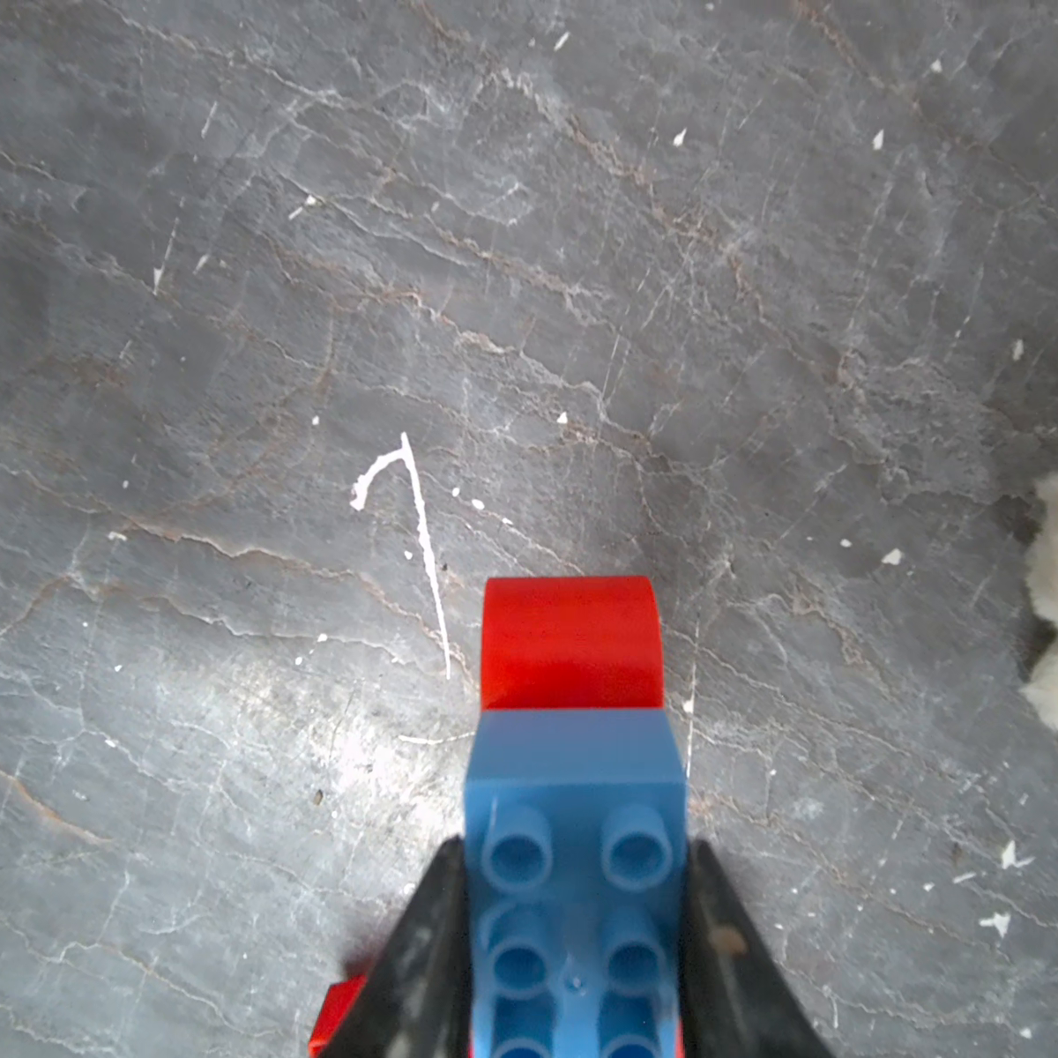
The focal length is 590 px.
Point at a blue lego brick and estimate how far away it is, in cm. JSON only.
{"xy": [577, 780], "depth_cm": 7.9}
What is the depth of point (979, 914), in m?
0.208
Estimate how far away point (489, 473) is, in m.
0.172
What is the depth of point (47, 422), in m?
0.161
